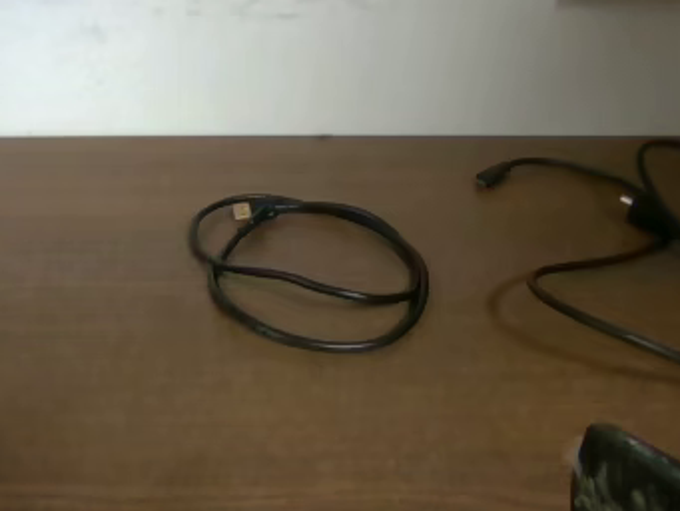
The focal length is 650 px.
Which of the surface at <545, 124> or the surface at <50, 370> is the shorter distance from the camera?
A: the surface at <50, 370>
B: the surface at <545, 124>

A

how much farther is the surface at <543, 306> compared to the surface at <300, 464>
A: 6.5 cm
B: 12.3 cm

B

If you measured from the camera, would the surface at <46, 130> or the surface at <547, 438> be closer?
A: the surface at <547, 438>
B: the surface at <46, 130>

A

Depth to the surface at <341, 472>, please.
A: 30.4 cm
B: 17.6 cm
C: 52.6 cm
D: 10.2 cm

A

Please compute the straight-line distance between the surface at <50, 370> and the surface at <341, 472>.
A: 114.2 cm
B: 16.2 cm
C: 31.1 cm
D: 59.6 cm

B

